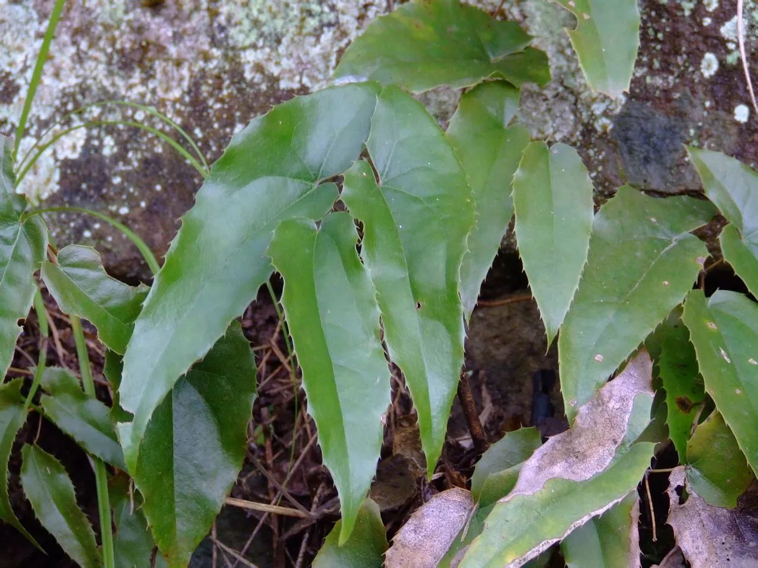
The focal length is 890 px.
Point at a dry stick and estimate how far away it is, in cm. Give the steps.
Location: (266, 507)
Opposite edges: (224, 500), (310, 516)
Apparent span = sqrt((310 - 224)**2 + (516 - 500)**2) = 87 px
Actual span ~ 2.9 cm
Depth = focal length * actual span / apparent span = 890 * 2.9 / 87 = 29.7 cm
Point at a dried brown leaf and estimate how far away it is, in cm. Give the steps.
Location: (589, 432)
Opposite edges: (508, 499), (651, 362)
Apparent span = sqrt((651 - 508)**2 + (499 - 362)**2) = 198 px
Actual span ~ 5.4 cm
Depth = focal length * actual span / apparent span = 890 * 5.4 / 198 = 24.3 cm
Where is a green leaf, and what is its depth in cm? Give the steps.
Location: (238, 235)
Opposite edges: (119, 435), (341, 87)
Apparent span = sqrt((341 - 119)**2 + (435 - 87)**2) = 413 px
Actual span ~ 10.5 cm
Depth = focal length * actual span / apparent span = 890 * 10.5 / 413 = 22.6 cm
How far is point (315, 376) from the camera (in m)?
0.212
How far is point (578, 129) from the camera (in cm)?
29.5
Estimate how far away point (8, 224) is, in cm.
24.5
